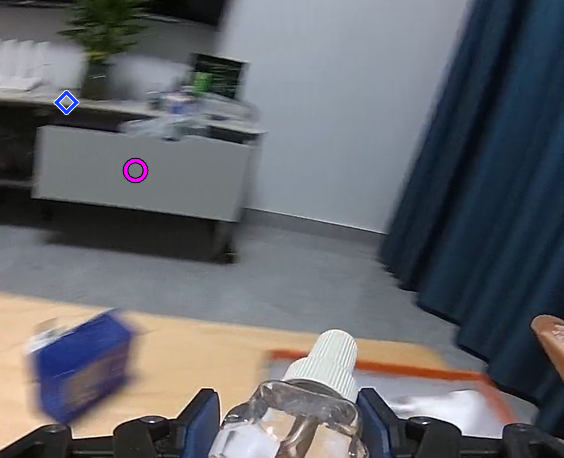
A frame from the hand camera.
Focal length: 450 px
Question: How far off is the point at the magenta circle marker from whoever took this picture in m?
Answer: 1.21

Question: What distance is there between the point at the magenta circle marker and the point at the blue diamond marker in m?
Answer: 0.34

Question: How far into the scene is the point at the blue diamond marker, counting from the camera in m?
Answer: 1.22

